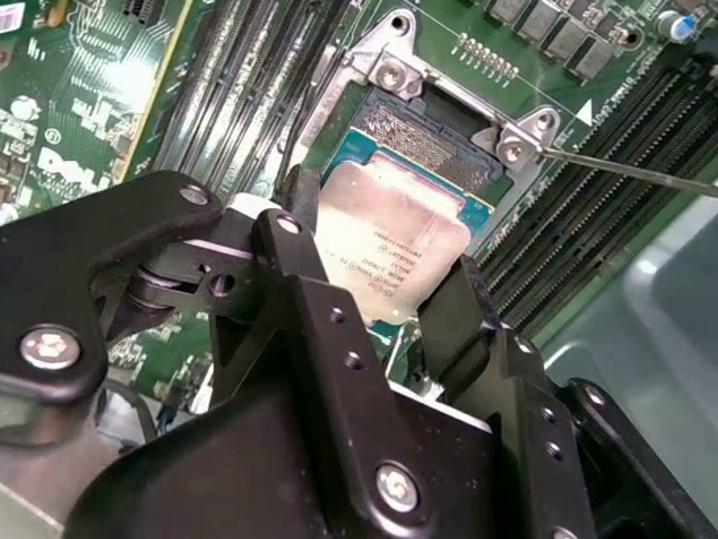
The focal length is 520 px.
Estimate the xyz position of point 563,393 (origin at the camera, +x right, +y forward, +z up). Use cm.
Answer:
(4.7, 12.1, -2.8)

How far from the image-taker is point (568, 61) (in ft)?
0.526

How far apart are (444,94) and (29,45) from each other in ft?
0.429

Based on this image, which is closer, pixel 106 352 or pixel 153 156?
pixel 106 352

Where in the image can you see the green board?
[88, 120]

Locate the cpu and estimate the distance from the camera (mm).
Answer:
(398, 224), 146 mm

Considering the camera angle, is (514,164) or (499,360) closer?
(499,360)

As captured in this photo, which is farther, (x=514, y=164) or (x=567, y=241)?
(x=567, y=241)

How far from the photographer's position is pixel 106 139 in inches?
6.84

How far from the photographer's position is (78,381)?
0.199ft

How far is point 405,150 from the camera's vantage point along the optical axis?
0.568 ft

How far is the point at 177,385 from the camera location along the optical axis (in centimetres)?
23.4

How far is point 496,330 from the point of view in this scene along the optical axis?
0.132 metres

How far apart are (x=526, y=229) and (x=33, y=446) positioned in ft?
0.545

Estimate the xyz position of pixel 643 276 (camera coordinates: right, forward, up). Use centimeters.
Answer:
(10.4, 19.5, -0.2)

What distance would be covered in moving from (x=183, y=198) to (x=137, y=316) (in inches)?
0.99

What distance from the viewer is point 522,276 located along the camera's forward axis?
0.200 metres

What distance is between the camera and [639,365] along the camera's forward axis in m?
0.178

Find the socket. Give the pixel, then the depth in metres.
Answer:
[432,125], 0.169 metres

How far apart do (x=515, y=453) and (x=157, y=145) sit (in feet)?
0.456
